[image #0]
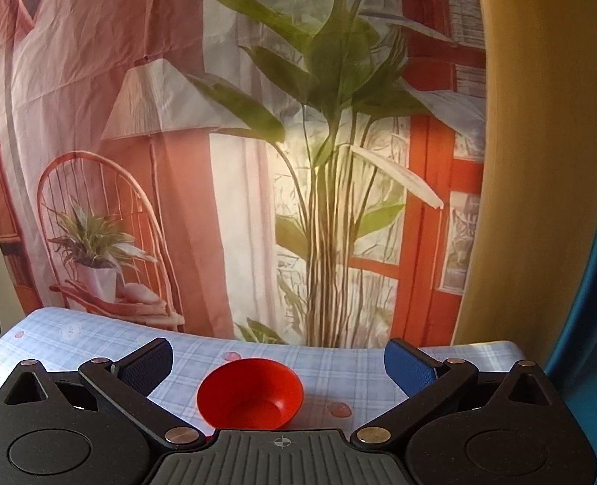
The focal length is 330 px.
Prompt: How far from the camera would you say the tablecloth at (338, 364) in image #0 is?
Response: Depth: 442 mm.

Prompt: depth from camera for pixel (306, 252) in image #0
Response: Somewhere near 507 mm.

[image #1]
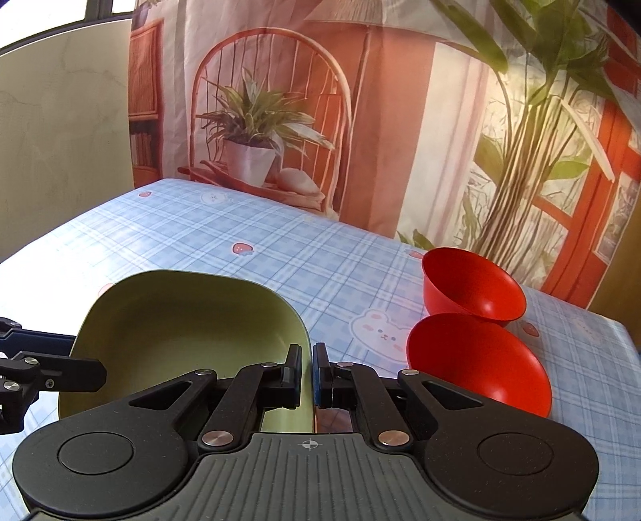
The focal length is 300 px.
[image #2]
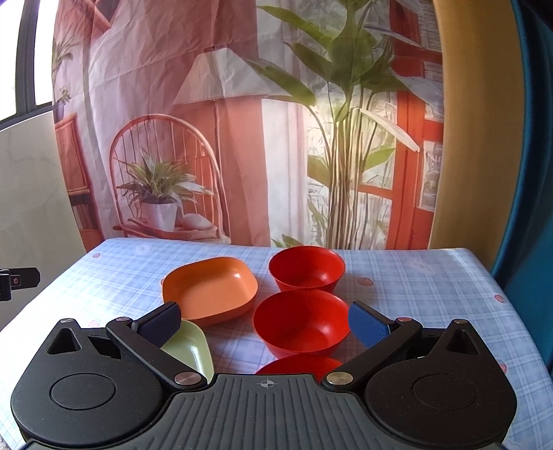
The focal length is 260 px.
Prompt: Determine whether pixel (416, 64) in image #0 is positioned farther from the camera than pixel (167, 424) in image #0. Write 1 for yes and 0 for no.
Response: 1

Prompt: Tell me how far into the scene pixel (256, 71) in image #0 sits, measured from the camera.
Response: The camera is 413 mm from pixel (256, 71) in image #0.

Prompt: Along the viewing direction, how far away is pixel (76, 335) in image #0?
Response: Around 488 mm.

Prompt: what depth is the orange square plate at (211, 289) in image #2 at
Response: Approximately 436 mm.

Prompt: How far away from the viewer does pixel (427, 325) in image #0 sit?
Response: Maybe 479 mm.

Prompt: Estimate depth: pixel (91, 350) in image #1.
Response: That's 137 mm.

